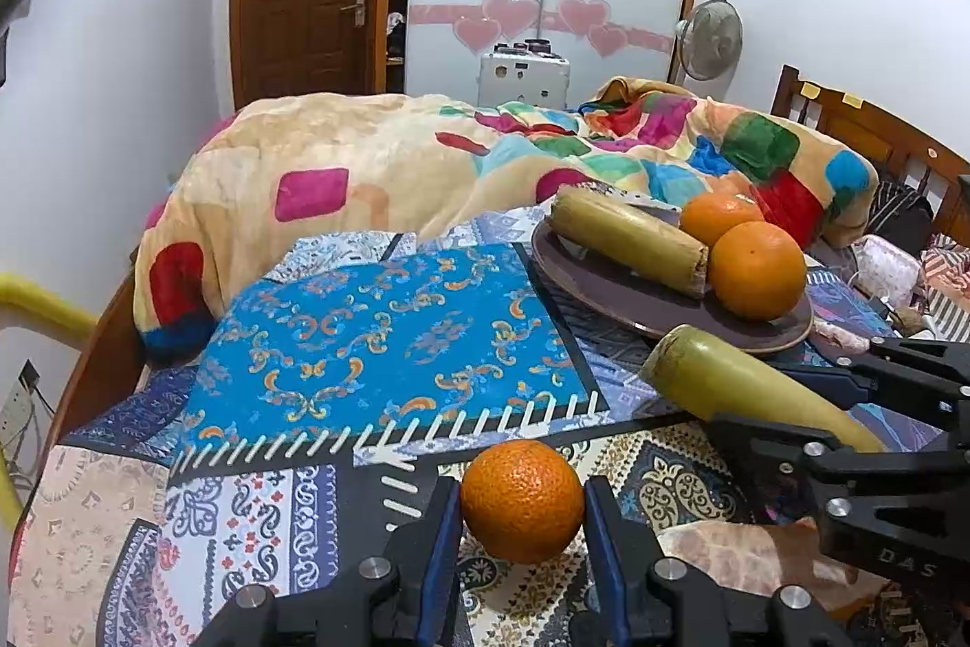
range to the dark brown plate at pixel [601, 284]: 24.9cm
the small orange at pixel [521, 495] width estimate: 3.2cm
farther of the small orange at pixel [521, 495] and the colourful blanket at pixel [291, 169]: The colourful blanket
